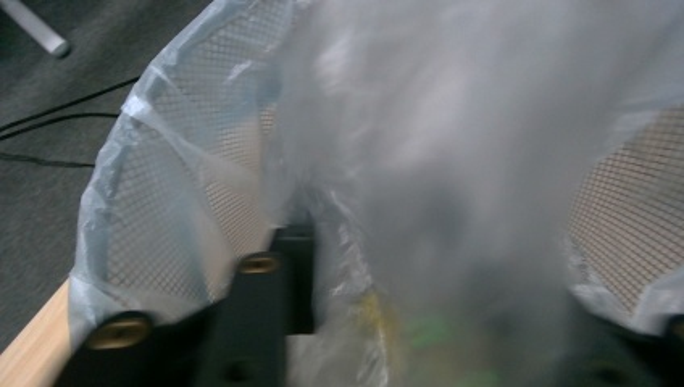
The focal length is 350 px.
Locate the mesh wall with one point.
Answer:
(194, 186)

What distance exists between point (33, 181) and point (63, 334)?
110.1cm

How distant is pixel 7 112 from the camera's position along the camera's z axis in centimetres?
126.3

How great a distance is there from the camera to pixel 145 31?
1314mm

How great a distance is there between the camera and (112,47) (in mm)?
1306

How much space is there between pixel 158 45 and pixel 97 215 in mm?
1451

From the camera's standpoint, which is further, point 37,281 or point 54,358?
point 37,281

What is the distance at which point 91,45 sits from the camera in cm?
131.6

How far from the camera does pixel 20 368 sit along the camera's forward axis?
0.379m

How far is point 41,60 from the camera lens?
131.5 cm

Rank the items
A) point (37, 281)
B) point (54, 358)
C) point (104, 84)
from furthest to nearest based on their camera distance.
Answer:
point (104, 84) > point (37, 281) > point (54, 358)

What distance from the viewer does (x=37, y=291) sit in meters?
1.067

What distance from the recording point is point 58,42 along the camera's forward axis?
1.280 metres

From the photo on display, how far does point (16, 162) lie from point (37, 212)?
21.8 cm

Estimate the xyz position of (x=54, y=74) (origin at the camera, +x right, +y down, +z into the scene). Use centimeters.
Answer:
(-107.2, -44.2, 129.1)

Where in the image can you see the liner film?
(450, 162)

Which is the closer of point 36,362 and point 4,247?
point 36,362

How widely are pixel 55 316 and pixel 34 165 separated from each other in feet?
3.650

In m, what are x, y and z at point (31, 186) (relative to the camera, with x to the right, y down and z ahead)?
(-1.049, -0.026, 1.172)
